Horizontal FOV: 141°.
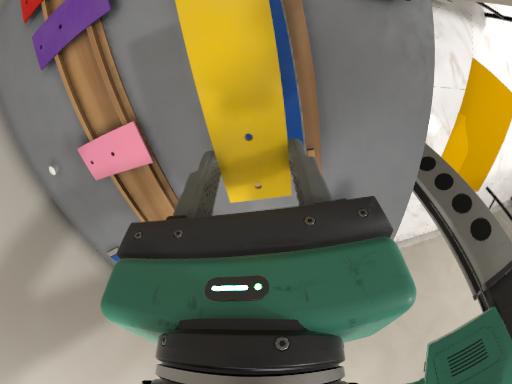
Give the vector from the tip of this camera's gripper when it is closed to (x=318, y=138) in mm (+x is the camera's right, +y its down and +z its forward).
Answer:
(68, -27, 44)

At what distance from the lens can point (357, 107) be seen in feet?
0.639

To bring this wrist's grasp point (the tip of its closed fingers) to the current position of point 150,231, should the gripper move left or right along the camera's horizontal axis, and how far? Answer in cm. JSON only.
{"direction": "left", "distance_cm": 4.3}

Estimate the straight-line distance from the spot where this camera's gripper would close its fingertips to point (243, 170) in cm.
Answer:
1.4

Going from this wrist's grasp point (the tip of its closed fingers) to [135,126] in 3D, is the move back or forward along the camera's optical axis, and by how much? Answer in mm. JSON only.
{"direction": "forward", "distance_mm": 31}

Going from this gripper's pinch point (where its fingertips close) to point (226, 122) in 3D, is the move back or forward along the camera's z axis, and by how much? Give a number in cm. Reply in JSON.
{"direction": "back", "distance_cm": 2.5}

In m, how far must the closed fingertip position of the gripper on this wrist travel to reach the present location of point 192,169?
0.114

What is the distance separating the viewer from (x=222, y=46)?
4.10 inches

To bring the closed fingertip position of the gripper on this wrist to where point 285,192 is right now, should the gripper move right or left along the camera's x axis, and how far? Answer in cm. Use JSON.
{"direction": "right", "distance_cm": 2.8}

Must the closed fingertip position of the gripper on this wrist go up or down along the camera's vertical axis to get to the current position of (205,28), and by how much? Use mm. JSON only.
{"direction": "up", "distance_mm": 69}

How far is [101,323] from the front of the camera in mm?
332

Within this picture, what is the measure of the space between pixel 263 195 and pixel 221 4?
150 mm

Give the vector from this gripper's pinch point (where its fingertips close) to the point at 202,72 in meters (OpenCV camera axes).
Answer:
(-0.032, -0.047, -0.048)

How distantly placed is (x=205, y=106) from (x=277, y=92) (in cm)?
4.9

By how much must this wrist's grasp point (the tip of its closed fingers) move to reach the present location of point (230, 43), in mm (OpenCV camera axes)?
(-13, -61, -59)

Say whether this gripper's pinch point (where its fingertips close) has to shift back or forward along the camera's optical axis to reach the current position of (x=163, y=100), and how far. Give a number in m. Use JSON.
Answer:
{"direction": "forward", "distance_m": 0.029}

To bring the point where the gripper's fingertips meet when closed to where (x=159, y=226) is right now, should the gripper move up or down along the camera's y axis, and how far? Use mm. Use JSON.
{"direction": "down", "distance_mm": 44}

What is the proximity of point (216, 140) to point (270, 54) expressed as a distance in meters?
0.071

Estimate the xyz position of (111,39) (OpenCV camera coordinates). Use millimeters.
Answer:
(-152, -160, 139)

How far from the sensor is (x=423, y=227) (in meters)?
1.600
